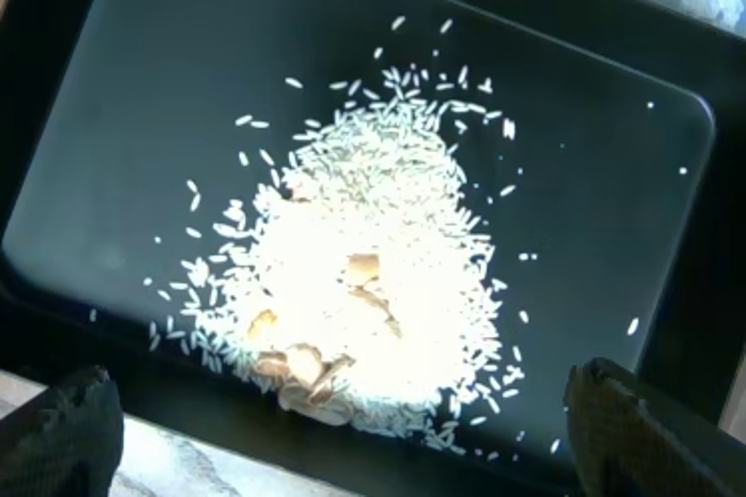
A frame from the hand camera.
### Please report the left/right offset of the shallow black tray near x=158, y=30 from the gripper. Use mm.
I'd say 68 millimetres to the left.

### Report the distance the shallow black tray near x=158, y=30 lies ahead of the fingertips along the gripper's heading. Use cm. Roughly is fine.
That'd be 17 centimetres.

